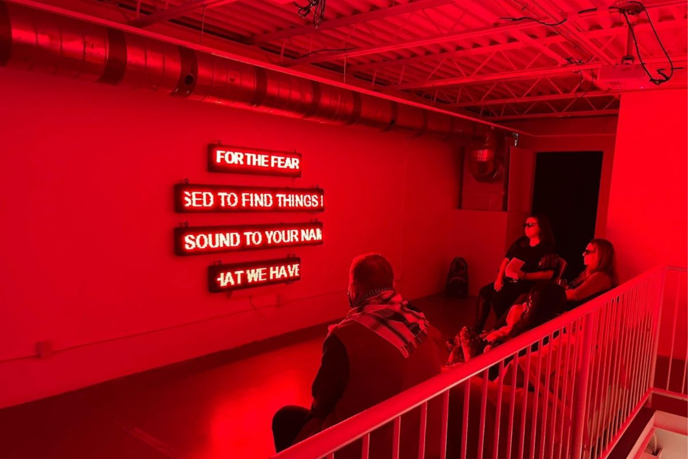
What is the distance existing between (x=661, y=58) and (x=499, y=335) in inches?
118

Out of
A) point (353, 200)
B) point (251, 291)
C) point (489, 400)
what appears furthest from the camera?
point (353, 200)

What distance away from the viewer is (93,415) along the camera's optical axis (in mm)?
3602

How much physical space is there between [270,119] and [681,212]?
14.7ft

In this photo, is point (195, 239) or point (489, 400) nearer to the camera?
point (489, 400)

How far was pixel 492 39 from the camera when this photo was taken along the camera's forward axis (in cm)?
476

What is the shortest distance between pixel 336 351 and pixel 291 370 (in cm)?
287

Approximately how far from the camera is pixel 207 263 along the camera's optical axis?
16.1ft

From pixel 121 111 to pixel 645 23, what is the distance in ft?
14.3

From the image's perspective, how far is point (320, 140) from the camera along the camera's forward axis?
19.5ft

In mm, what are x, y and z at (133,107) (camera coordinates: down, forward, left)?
(-1034, 4258, 1784)

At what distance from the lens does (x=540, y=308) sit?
3340 millimetres

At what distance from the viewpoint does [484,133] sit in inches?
293

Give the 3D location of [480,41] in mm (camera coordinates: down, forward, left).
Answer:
(-1802, 4812, -1312)

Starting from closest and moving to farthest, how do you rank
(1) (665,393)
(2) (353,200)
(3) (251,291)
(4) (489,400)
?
(4) (489,400), (1) (665,393), (3) (251,291), (2) (353,200)

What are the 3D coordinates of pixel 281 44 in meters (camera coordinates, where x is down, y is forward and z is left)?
(-1.88, 5.11, 0.63)

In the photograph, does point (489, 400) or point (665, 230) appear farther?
point (665, 230)

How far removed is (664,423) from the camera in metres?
3.99

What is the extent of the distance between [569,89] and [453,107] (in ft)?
5.21

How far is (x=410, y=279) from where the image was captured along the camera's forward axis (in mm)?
7641

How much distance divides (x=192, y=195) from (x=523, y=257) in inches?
139

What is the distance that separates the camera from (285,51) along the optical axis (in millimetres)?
5387

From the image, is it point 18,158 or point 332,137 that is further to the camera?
point 332,137
